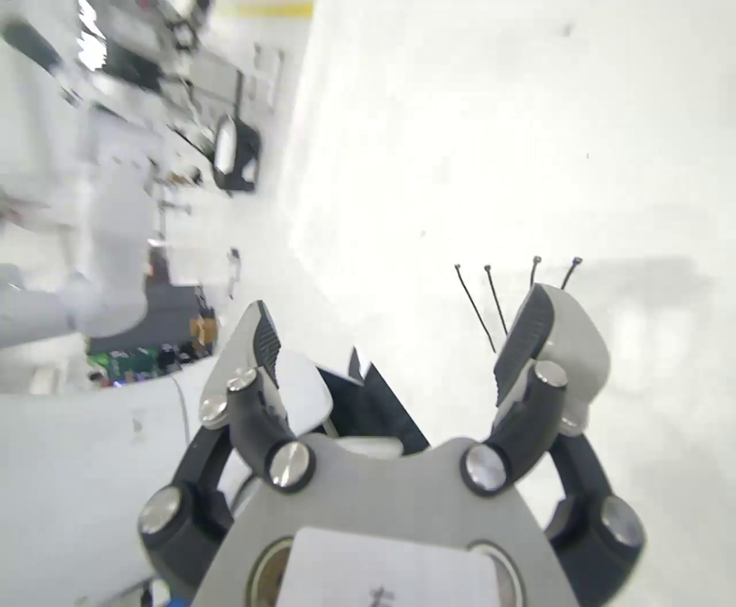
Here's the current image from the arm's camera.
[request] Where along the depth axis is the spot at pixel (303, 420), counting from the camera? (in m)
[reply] 0.38m
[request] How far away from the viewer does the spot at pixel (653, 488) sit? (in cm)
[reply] 17cm
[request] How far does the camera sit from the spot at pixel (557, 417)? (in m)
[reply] 0.07m
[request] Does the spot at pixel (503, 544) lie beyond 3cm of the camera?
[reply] yes
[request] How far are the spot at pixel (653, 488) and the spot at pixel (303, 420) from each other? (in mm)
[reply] 377mm
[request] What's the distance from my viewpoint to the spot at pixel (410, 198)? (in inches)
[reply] 13in
